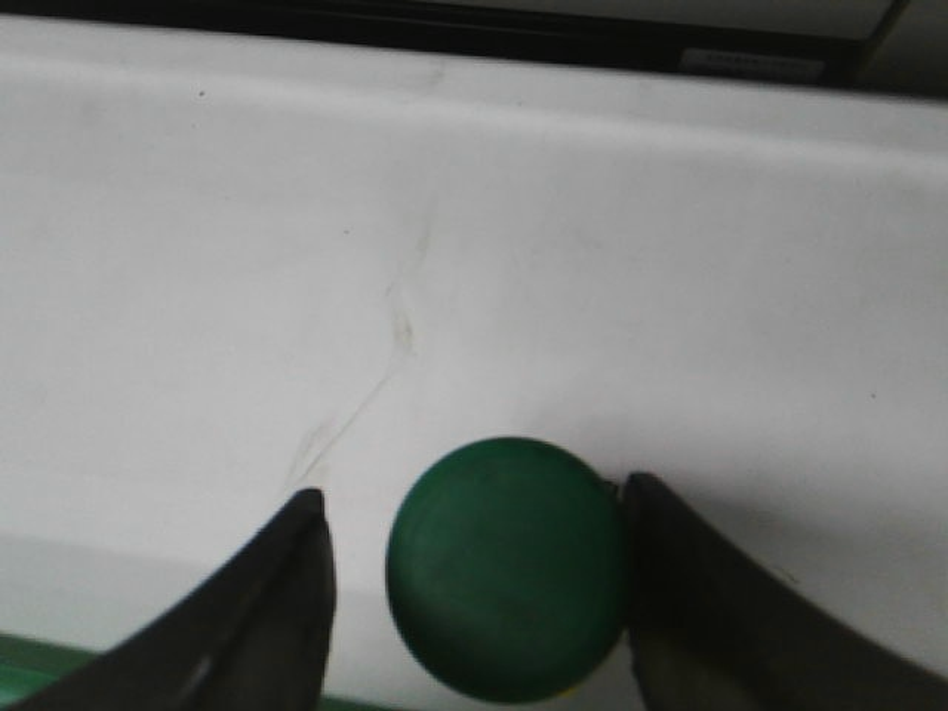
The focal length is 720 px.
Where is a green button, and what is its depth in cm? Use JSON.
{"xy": [505, 576], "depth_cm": 10.2}
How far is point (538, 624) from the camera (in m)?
0.10
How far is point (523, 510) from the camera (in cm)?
10.4
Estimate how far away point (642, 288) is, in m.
0.19
